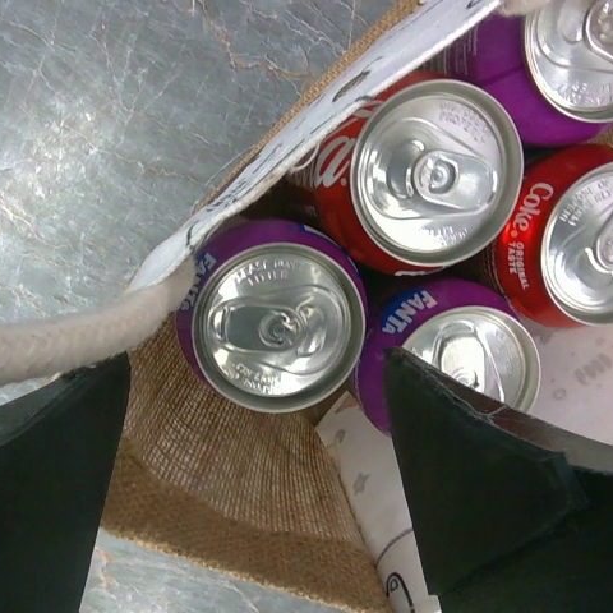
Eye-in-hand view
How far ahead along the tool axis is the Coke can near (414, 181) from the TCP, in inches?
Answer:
1.6 in
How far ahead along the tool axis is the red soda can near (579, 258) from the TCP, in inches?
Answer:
1.2 in
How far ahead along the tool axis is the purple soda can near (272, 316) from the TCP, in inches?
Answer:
0.5 in
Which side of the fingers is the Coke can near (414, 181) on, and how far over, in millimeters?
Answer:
right: 48 mm
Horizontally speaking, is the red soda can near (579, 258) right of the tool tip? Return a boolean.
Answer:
true
